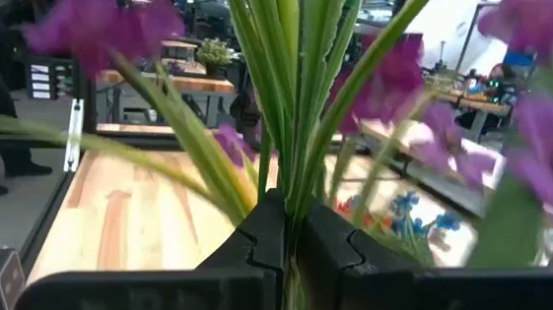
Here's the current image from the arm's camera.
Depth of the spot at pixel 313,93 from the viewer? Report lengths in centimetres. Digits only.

9.1

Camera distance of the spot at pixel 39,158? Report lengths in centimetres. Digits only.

218.7

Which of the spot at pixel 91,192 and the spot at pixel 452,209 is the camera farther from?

spot at pixel 452,209

